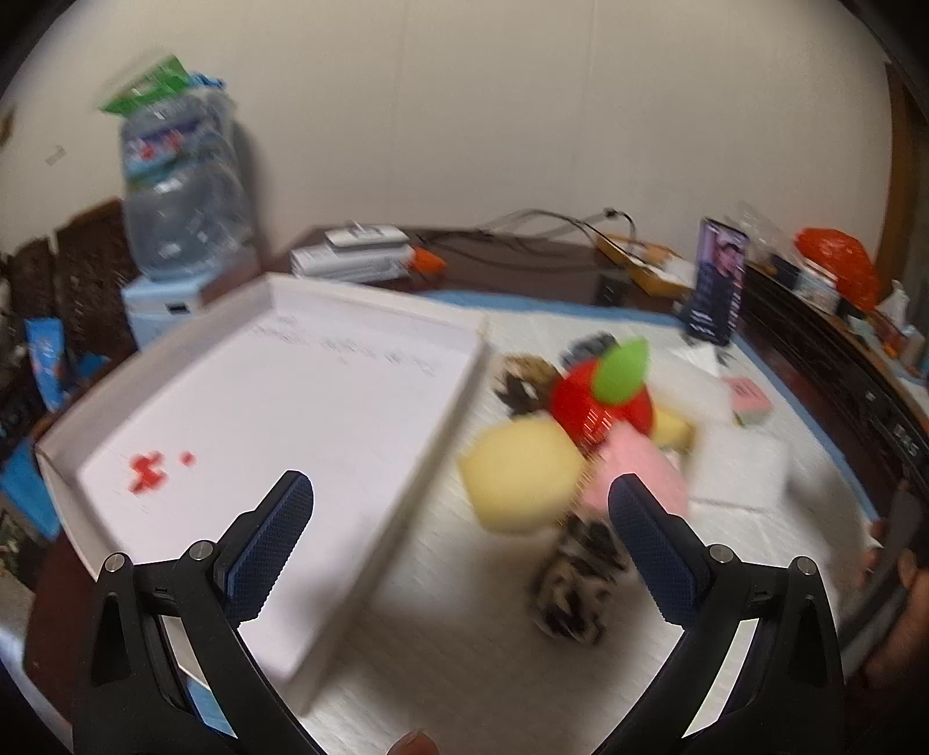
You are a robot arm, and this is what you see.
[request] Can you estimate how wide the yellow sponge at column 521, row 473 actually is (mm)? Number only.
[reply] 60
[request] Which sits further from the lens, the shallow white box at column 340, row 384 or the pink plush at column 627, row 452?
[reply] shallow white box
